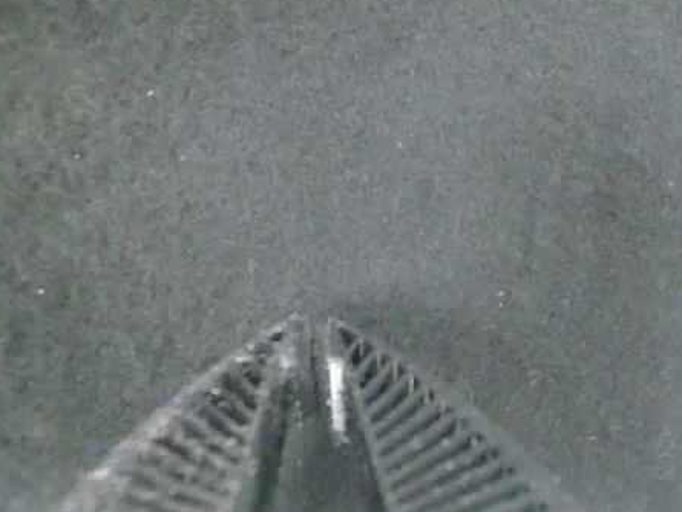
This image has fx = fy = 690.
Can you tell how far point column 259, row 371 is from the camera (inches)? 4.6
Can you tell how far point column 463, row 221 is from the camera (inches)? 6.7
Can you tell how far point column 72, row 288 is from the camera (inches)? 5.5
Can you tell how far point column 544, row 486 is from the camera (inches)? 3.5
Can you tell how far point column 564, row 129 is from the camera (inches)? 7.2
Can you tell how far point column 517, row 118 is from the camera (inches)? 7.0
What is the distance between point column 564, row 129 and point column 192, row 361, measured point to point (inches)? 4.4
